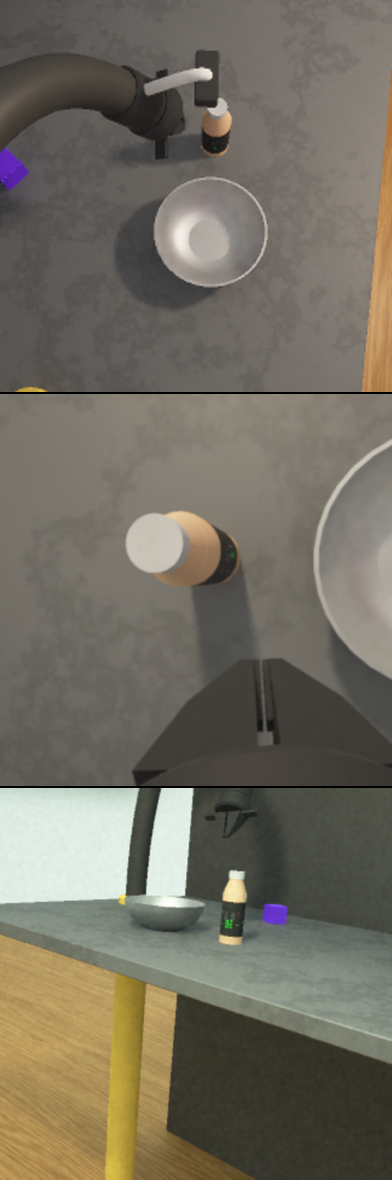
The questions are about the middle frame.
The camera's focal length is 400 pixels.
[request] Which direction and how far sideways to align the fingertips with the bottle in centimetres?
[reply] left 3.5 cm
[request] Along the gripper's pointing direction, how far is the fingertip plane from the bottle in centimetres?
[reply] 8.4 cm
